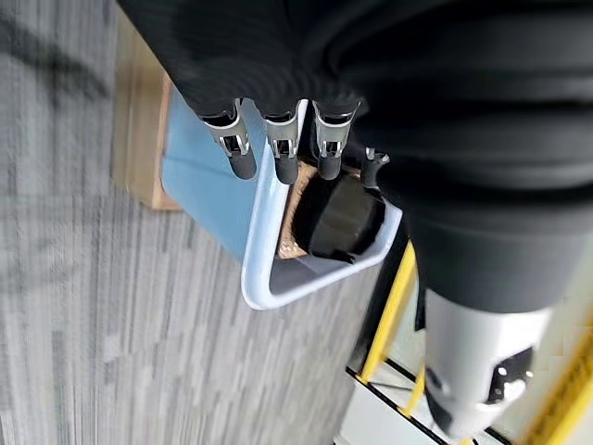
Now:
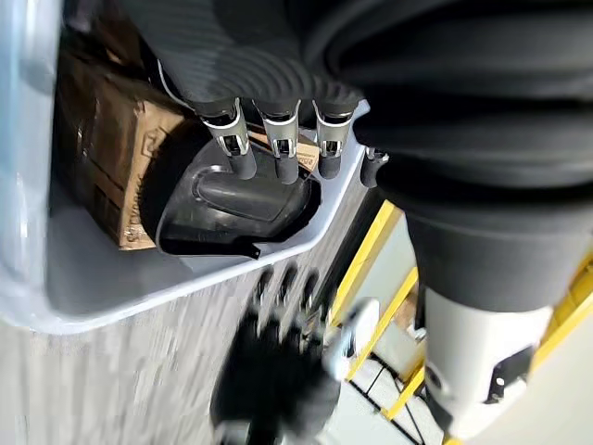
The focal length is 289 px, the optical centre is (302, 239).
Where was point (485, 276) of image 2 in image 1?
on the gripper
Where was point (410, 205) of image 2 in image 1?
on the gripper
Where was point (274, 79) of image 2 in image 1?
on the gripper
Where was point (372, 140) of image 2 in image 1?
on the gripper
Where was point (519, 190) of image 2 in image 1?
on the gripper
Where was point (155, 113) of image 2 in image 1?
hidden
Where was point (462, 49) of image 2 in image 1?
on the gripper
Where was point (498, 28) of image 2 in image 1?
on the gripper
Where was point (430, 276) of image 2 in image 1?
on the gripper
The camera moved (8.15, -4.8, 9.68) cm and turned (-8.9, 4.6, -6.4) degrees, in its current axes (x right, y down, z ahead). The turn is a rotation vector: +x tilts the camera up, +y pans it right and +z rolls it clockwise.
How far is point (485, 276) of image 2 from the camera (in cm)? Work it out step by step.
Same point in image 1: it moves with the camera, so can't triangulate
Depth ~ 6.0 cm
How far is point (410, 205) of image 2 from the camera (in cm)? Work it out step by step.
Same point in image 1: it moves with the camera, so can't triangulate
Depth ~ 6.3 cm
